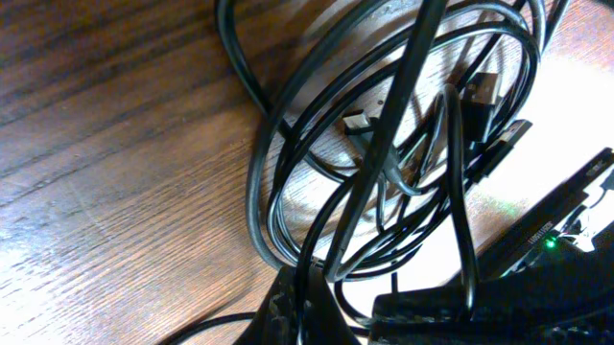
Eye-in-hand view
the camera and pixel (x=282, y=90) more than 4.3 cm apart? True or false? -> true
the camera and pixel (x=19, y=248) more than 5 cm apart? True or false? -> true
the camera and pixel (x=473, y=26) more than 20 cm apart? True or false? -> false
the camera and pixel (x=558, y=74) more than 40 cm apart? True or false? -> false
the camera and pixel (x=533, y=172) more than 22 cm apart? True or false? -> true
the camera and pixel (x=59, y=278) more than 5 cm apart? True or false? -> true
